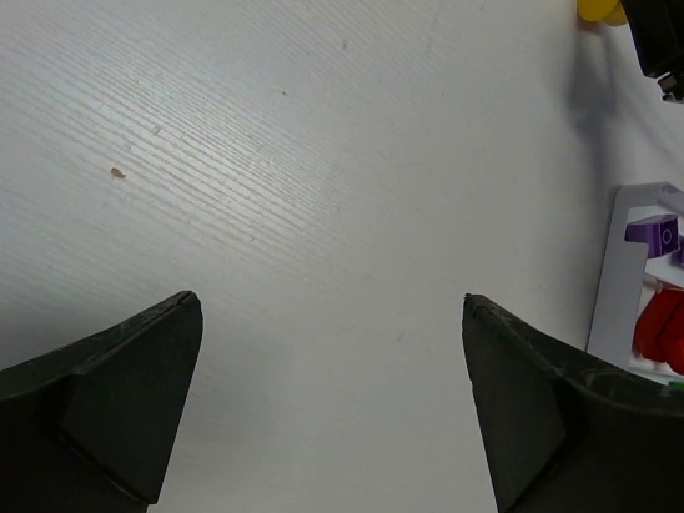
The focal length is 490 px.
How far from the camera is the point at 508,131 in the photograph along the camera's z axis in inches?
14.42

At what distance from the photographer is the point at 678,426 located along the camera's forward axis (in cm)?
5.1

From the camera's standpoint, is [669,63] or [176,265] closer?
[176,265]

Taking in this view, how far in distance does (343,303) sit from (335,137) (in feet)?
0.338

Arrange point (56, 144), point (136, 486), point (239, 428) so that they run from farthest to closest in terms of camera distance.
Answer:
1. point (239, 428)
2. point (56, 144)
3. point (136, 486)

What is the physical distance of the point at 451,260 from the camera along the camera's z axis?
349mm

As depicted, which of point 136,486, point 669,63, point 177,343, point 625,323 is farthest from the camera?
point 625,323

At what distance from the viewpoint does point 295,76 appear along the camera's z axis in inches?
11.18

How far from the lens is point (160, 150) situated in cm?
25.3

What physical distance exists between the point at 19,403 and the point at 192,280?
19.9 centimetres

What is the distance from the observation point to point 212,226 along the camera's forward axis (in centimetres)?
26.8

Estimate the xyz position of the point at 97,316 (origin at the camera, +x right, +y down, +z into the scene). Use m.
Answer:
(-0.122, 0.030, 0.245)

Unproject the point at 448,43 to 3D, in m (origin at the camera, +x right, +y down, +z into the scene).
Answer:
(0.074, -0.148, 0.334)

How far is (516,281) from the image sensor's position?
1.250 feet

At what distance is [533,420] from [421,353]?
25.4 centimetres

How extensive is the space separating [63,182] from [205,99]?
8.3 centimetres

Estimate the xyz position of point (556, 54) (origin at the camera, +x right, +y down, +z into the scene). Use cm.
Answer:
(17.2, -16.2, 38.5)

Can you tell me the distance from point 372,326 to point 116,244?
0.161m

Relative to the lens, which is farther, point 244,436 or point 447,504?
point 447,504

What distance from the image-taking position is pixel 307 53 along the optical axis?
28.6 centimetres

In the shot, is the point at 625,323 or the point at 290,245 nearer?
the point at 290,245

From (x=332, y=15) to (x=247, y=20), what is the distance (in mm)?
54

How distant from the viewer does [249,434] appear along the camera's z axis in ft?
0.941
